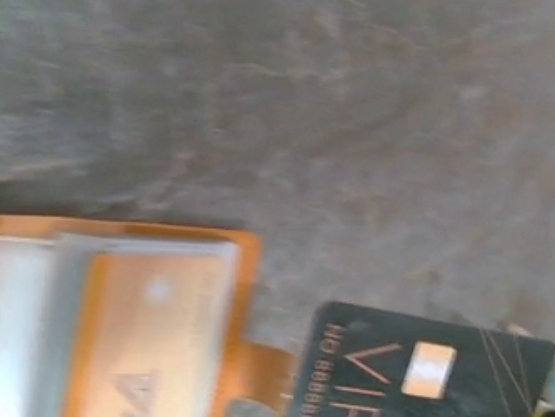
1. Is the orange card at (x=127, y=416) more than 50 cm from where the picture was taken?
No.
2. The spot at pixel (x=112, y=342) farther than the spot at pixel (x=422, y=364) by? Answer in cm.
4.9
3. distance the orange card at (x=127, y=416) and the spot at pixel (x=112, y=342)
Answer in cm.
2.6
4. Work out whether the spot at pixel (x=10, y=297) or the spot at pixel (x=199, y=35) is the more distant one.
spot at pixel (x=199, y=35)
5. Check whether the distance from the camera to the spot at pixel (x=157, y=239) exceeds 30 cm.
No.
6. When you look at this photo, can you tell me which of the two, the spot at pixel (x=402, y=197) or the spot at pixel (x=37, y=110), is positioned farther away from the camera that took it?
spot at pixel (x=402, y=197)
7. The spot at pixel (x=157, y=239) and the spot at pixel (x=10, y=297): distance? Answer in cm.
4.9
